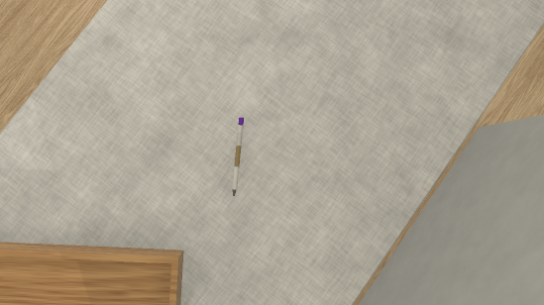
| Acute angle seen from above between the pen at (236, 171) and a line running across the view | 85 degrees |
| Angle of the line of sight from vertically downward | 5 degrees |
